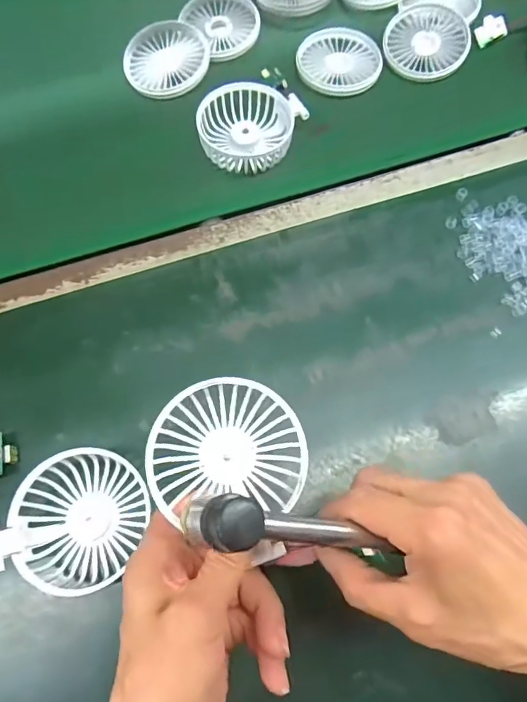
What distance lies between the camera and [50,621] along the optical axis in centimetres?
32.1

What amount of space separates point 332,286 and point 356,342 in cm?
5.2

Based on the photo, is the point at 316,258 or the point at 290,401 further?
the point at 316,258

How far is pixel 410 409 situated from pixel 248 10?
1.473 ft

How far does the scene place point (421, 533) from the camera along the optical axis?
0.21m

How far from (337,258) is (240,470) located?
0.21m

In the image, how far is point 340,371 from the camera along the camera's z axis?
0.39 meters

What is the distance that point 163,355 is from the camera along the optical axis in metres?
0.39

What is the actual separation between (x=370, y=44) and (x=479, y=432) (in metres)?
0.41

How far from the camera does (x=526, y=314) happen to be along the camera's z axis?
400mm

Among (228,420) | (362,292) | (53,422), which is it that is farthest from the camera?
(362,292)

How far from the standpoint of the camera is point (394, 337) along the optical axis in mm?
393

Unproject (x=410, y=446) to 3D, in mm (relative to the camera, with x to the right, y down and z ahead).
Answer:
(111, 72, 364)

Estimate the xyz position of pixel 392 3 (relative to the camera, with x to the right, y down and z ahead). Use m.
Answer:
(0.144, -0.386, 0.535)

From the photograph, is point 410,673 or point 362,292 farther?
point 362,292

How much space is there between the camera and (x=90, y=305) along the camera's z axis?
0.40m

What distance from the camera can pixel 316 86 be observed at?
490mm

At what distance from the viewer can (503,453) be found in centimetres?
36.5

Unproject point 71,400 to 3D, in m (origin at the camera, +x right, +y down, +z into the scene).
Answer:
(-0.150, 0.039, 0.375)

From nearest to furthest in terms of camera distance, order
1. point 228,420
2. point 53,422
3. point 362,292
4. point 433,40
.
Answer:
1. point 228,420
2. point 53,422
3. point 362,292
4. point 433,40

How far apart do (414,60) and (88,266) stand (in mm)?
394

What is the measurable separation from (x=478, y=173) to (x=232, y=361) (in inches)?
11.46
